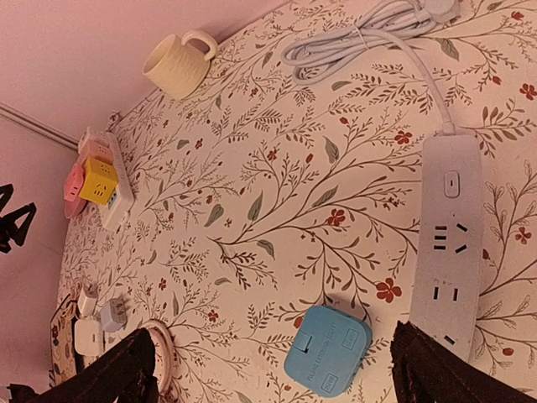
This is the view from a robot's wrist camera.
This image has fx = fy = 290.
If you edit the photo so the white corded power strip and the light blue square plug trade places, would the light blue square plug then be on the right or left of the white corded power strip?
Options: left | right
right

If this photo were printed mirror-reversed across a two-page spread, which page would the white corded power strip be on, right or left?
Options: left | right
left

